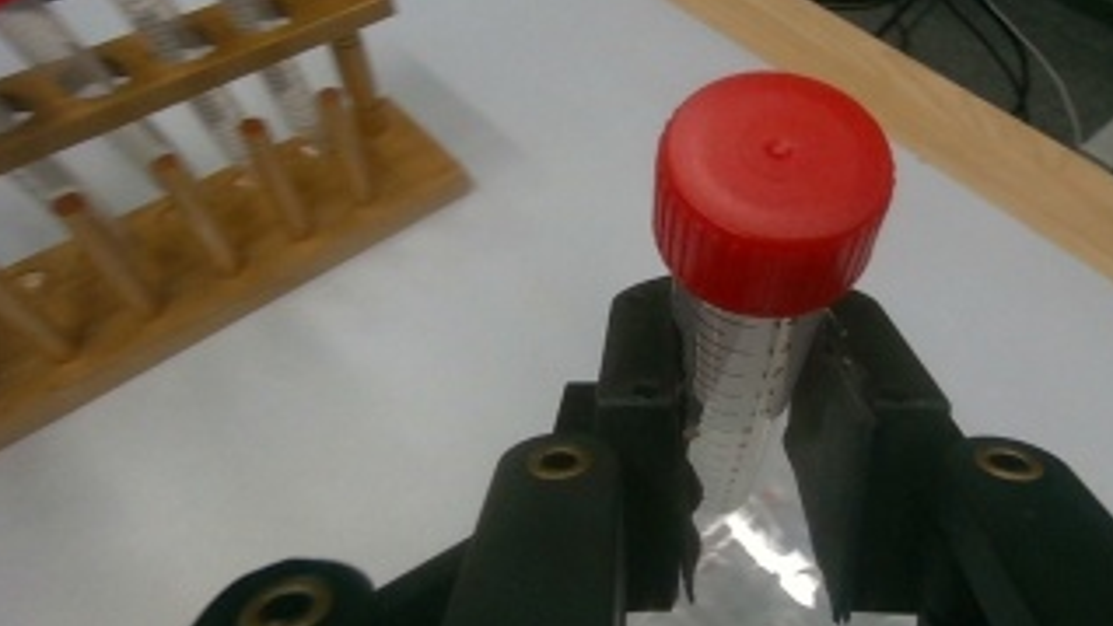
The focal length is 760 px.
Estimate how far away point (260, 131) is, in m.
0.266
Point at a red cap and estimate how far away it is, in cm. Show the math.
Position in the image: (775, 176)
Opposite edges: (775, 75), (775, 316)
Size in the image = 316 - 75 = 241 px
True size ≈ 2.0 cm
Depth = focal length * true size / size in the image = 760 * 2.0 / 241 = 6.3 cm
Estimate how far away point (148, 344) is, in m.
0.279
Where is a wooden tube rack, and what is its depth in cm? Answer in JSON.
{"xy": [54, 326], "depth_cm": 26.0}
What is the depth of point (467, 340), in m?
0.304
